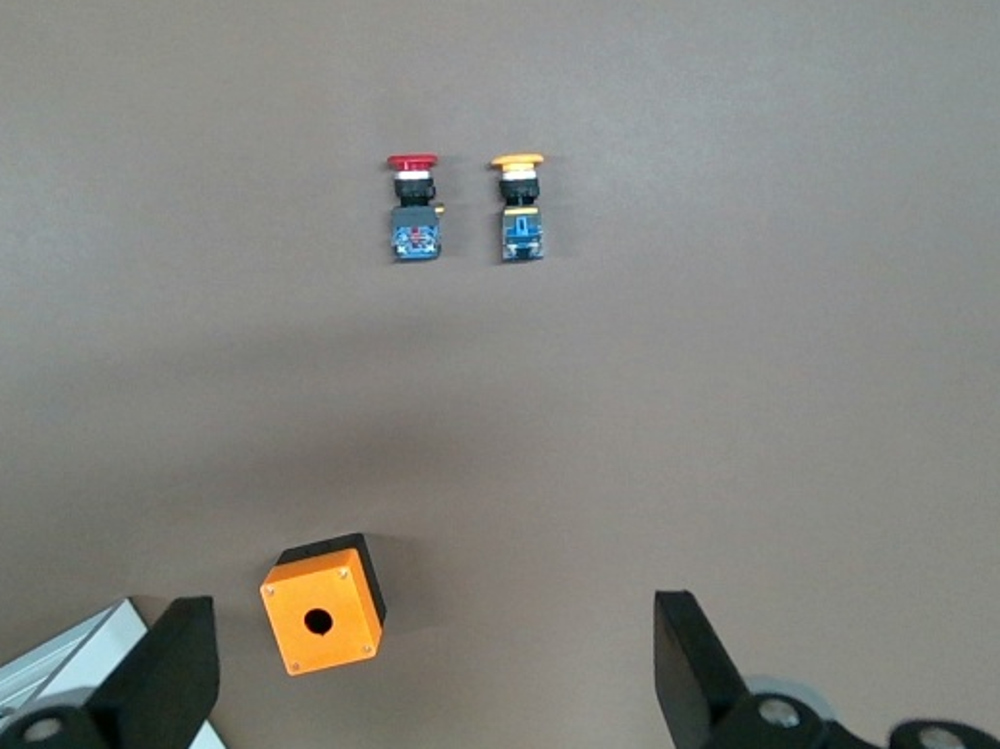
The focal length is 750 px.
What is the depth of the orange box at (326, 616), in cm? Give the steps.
Actual span ~ 9.5 cm
Edge pixels: (307, 546), (340, 663)
Span in the image = sqrt((340 - 307)**2 + (663 - 546)**2) = 122 px
Depth = focal length * actual span / span in the image = 750 * 9.5 / 122 = 58.4 cm
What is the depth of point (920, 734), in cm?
9.8
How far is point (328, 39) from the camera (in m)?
0.560
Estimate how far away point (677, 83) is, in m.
0.560
